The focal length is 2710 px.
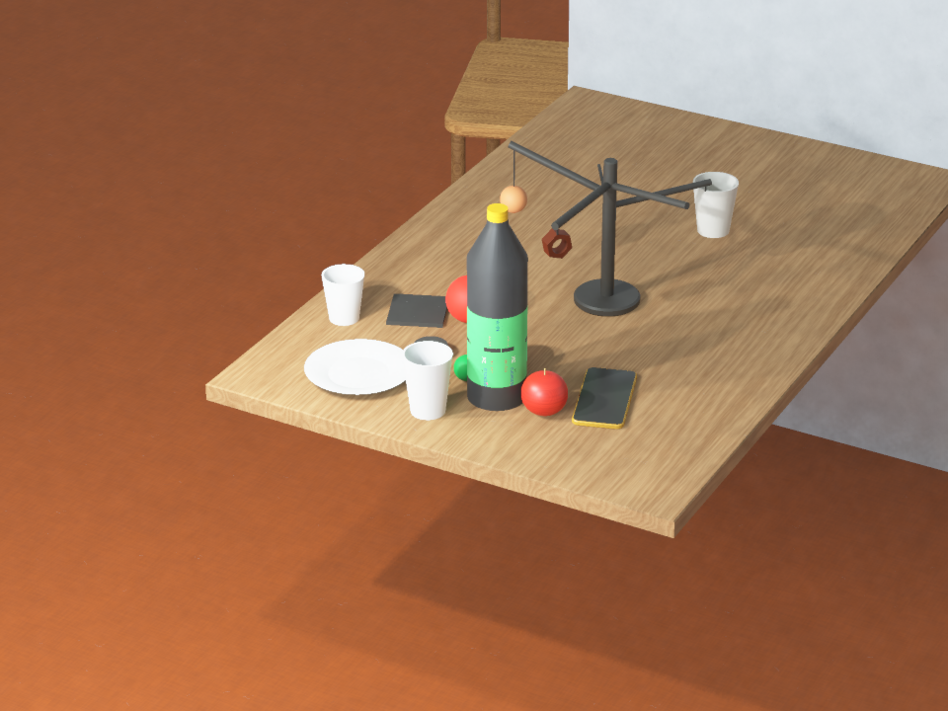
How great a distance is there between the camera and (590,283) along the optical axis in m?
4.266

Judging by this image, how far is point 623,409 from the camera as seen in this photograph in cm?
395.0

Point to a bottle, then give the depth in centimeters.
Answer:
(497, 315), 388.1 centimeters

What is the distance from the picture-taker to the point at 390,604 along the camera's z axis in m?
4.571

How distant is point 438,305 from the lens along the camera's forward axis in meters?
4.220

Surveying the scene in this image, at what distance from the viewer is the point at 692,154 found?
4.698 metres

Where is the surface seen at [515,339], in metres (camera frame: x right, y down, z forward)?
(0.061, -0.024, 3.911)

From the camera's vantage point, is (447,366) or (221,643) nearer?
(447,366)

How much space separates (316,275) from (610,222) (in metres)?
1.511

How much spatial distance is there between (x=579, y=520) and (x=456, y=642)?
420 mm

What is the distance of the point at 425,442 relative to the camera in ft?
12.750

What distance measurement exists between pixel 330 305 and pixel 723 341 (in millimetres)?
606

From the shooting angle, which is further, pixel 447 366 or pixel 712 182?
pixel 712 182

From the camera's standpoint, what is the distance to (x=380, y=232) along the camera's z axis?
5.739 meters

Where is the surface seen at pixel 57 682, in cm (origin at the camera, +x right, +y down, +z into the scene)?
(-67.5, 53.1, 438.5)

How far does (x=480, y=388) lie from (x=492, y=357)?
59mm

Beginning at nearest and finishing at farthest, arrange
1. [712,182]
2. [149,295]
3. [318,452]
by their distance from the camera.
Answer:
[712,182] → [318,452] → [149,295]

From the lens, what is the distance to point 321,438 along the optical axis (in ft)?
16.495
